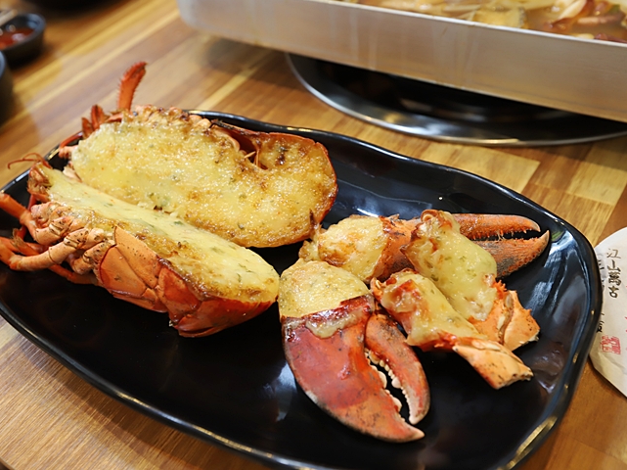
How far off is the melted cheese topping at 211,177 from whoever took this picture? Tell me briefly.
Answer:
The melted cheese topping at 211,177 has a depth from the camera of 471 mm.
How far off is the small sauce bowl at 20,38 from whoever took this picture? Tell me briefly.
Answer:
The small sauce bowl at 20,38 has a depth from the camera of 769 mm.
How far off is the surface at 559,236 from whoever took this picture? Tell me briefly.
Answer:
The surface at 559,236 has a depth from the camera of 407 mm.
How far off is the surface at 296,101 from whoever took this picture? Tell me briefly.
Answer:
The surface at 296,101 has a depth from the camera of 623 mm.
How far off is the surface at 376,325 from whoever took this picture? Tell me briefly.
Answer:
The surface at 376,325 has a depth from the camera of 382 mm.
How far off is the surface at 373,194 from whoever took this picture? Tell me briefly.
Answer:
The surface at 373,194 has a depth from the camera of 476 mm.
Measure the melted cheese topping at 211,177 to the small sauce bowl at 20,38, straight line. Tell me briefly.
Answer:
The melted cheese topping at 211,177 and the small sauce bowl at 20,38 are 401 mm apart.
